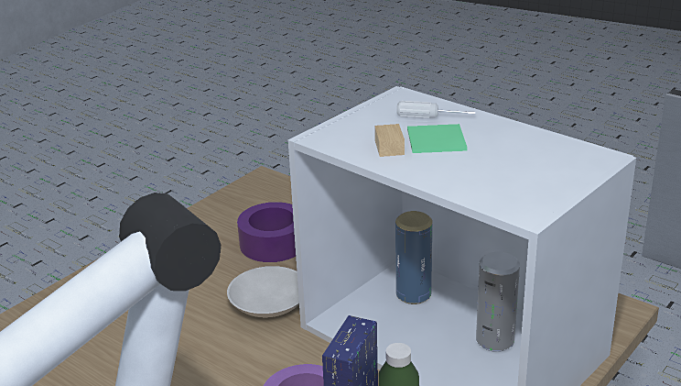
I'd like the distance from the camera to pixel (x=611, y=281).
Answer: Pixel (x=611, y=281) has a depth from the camera of 3.9 feet.
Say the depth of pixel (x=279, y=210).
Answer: The distance from the camera to pixel (x=279, y=210) is 5.1 feet.
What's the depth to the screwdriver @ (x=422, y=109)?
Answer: The picture puts the screwdriver @ (x=422, y=109) at a depth of 4.1 feet.
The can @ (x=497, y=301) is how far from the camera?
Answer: The estimated depth of the can @ (x=497, y=301) from the camera is 4.0 feet.
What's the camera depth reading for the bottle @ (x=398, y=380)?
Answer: The picture puts the bottle @ (x=398, y=380) at a depth of 3.6 feet.
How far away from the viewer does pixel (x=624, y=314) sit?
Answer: Pixel (x=624, y=314) appears at a camera distance of 4.4 feet.
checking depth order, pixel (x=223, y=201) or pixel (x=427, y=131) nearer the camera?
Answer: Looking at pixel (x=223, y=201) and pixel (x=427, y=131), what sits nearer the lens is pixel (x=427, y=131).
